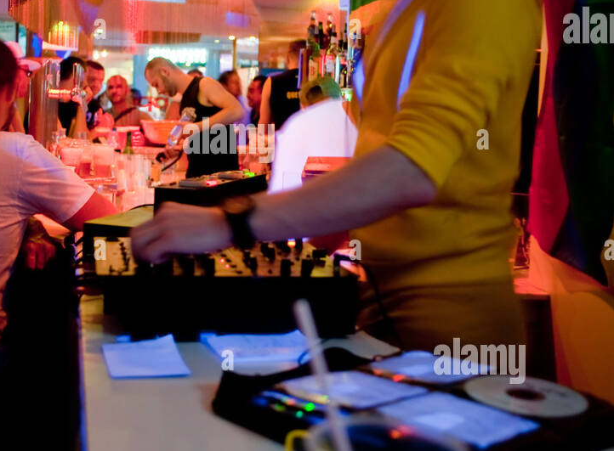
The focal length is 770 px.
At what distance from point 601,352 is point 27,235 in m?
1.89

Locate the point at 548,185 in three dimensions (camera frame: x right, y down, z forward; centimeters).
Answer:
(75, -13, 251)

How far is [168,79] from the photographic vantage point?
6.04 m

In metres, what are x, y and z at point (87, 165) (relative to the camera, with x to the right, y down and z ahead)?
(-1.21, -0.33, 4.12)

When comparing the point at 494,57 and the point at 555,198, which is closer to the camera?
the point at 494,57

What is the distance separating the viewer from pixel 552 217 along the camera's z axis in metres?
2.50

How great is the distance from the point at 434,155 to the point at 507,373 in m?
0.38

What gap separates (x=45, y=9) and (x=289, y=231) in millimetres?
4024

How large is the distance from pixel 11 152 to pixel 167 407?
146 centimetres

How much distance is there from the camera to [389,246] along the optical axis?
4.63 ft

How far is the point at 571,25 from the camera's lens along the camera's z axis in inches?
93.4

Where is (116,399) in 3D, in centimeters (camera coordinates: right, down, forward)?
(-26, 24, 104)

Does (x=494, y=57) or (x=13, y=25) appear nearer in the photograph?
(x=494, y=57)

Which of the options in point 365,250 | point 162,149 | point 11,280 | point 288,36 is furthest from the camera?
point 288,36

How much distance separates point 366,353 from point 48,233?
5.85 ft

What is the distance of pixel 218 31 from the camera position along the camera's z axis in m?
11.3

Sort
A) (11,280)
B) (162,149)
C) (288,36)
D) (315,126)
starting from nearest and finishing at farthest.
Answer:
1. (11,280)
2. (315,126)
3. (162,149)
4. (288,36)

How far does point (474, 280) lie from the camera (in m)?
1.40

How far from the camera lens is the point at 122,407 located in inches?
40.0

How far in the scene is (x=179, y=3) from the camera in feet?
31.0

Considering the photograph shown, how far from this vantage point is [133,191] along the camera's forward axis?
3.29 metres

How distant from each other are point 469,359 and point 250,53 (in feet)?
39.0

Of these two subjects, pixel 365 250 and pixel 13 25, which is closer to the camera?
pixel 365 250
